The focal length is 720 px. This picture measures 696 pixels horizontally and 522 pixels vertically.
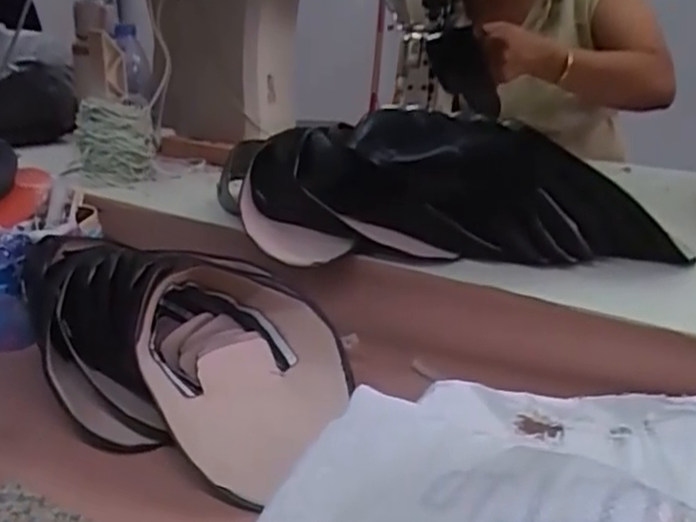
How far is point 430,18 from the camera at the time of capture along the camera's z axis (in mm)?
1080

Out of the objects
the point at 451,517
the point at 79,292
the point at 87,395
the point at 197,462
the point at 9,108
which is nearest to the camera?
the point at 451,517

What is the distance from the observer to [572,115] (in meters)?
1.21

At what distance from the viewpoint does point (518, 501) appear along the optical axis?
0.35 m

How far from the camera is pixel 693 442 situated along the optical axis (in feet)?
1.76

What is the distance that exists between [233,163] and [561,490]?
2.353 feet

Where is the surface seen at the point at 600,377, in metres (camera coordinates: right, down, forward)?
(0.218, 0.100, 0.633)

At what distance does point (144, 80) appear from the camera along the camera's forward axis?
49.14 inches

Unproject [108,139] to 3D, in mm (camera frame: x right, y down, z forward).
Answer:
(-334, -170, 995)

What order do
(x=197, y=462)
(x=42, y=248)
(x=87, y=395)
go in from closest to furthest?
(x=197, y=462) < (x=87, y=395) < (x=42, y=248)

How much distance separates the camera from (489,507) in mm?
358

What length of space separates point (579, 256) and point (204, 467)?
0.41 m

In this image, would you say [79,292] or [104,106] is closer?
[79,292]

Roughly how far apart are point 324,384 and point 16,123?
1.00 metres

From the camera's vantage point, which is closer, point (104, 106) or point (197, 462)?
point (197, 462)

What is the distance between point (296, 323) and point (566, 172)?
11.28 inches

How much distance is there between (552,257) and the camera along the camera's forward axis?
0.72 metres

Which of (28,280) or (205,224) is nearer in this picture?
(28,280)

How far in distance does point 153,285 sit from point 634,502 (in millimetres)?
432

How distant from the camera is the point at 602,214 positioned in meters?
0.70

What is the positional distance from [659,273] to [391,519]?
0.47 meters

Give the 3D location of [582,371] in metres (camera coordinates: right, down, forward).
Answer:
(0.205, 0.096, 0.640)

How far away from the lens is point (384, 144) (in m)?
0.74
